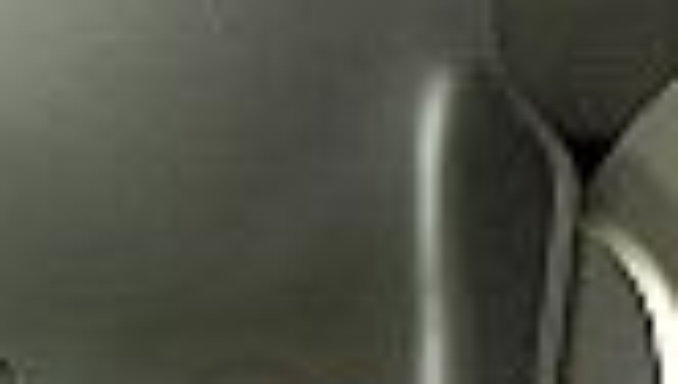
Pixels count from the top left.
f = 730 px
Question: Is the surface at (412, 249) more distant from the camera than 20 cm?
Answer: Yep

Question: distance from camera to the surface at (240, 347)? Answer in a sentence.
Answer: The depth is 24.9 cm.

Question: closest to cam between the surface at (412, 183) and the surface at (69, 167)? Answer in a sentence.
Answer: The surface at (69, 167) is nearer.

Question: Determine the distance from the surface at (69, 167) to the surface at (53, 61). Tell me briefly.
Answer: 3.0 cm or so.

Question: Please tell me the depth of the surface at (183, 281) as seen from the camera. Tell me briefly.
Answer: Close to 24.1 cm.

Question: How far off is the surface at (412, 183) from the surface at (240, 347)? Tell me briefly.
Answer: About 8.5 cm apart.

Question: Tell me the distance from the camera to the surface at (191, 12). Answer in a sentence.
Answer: That's 24.2 cm.

